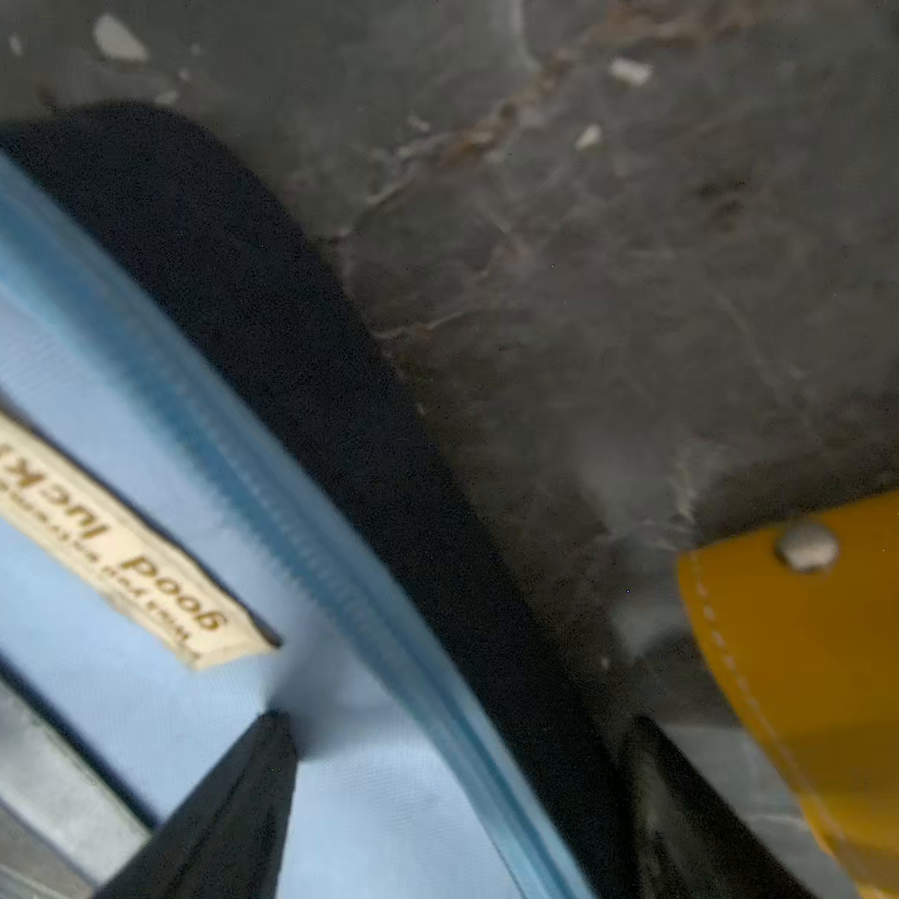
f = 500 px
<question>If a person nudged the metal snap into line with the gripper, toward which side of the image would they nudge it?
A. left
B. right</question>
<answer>A</answer>
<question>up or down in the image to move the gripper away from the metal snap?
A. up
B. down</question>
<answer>B</answer>
